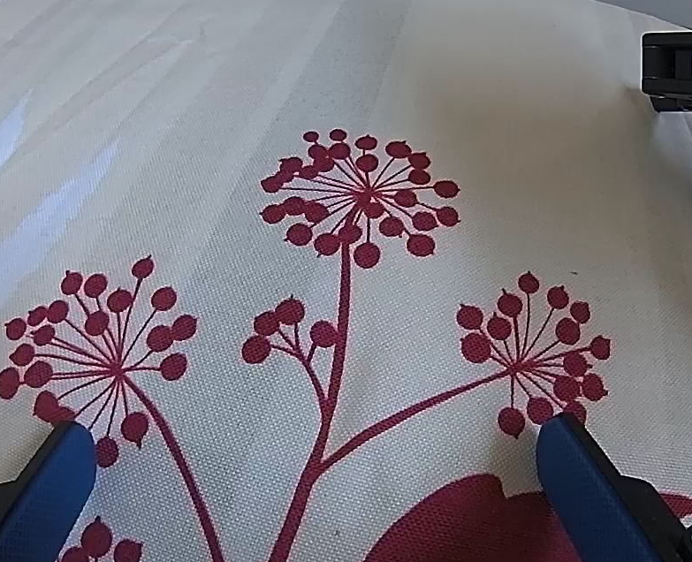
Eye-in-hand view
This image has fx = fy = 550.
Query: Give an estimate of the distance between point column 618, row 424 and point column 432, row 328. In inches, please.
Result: My estimate is 2.0 inches.
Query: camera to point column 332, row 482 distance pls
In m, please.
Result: Looks like 0.107 metres.
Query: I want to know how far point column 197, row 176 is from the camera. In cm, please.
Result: 15.7 centimetres or so.
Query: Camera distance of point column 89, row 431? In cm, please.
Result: It's roughly 10.6 centimetres from the lens.
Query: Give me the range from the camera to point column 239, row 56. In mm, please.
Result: Looks like 198 millimetres.
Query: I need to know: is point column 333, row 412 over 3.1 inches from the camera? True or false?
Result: True.
